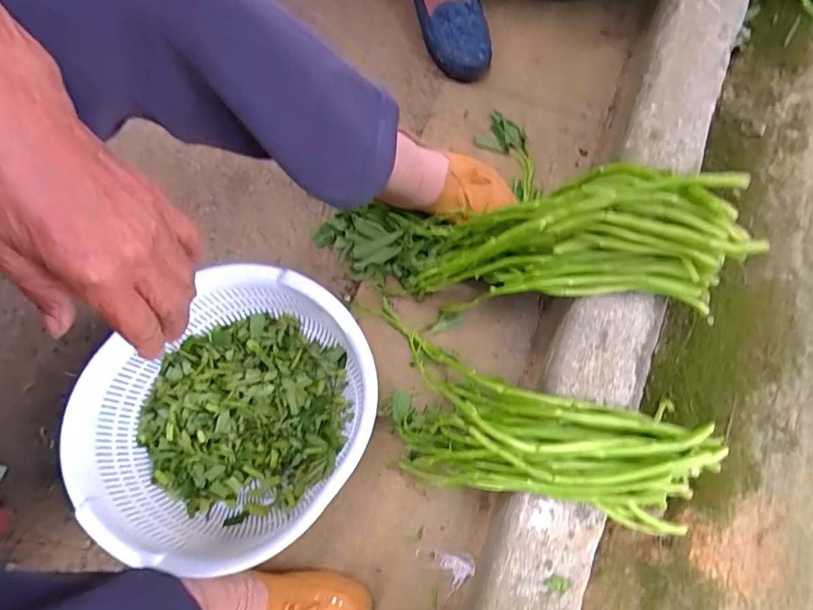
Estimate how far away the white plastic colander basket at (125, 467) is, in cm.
54.2
